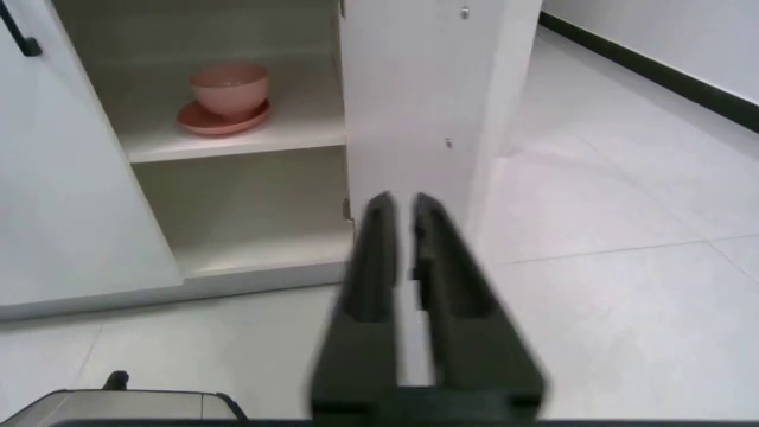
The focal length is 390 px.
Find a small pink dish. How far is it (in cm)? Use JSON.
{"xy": [202, 122], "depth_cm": 67.6}
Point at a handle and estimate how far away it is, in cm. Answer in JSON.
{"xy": [27, 43], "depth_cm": 48.1}
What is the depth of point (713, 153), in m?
1.268
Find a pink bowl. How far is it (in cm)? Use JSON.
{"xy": [238, 90], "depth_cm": 64.5}
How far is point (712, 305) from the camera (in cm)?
84.5
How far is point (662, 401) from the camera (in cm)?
69.9
